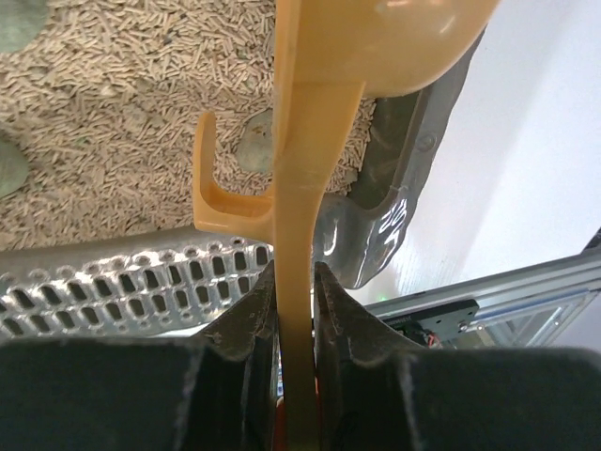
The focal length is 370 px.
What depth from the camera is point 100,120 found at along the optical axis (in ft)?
0.559

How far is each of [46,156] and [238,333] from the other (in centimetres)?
15.0

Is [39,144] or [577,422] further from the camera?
[39,144]

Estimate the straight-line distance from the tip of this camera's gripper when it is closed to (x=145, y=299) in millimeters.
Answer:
76

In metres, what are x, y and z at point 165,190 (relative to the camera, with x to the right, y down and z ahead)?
(-0.072, -0.018, 0.191)

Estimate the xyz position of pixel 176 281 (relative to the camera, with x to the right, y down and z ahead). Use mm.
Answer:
(-58, 26, 168)

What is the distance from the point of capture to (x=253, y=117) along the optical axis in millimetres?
182

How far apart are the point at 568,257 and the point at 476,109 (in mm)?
291

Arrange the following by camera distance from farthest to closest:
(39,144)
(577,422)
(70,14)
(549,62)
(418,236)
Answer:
1. (418,236)
2. (549,62)
3. (39,144)
4. (70,14)
5. (577,422)

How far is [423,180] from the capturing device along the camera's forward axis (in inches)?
5.65

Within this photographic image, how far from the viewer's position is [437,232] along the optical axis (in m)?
0.312

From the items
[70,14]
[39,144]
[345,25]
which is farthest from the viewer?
[39,144]

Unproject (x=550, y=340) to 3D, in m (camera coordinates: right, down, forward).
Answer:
(0.387, 0.180, 0.568)

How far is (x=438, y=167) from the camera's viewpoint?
26.0 cm

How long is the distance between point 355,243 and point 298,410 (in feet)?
0.268

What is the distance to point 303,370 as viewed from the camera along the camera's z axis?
0.097m

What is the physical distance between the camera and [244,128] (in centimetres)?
18.4

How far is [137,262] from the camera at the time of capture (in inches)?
6.13

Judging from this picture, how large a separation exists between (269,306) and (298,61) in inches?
2.38

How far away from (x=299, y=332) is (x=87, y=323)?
12.3 cm

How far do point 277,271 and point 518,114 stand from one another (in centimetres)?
23.2

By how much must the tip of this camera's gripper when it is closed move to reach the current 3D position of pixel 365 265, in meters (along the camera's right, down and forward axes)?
(0.031, 0.002, 0.021)

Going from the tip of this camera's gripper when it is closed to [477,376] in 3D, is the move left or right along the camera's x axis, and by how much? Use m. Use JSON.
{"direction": "right", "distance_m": 0.017}

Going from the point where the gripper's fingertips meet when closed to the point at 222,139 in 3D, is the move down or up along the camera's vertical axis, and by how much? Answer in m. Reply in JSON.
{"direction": "up", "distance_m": 0.061}

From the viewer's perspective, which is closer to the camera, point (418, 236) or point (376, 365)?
point (376, 365)

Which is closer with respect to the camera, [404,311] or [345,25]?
[345,25]

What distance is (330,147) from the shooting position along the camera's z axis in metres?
0.079
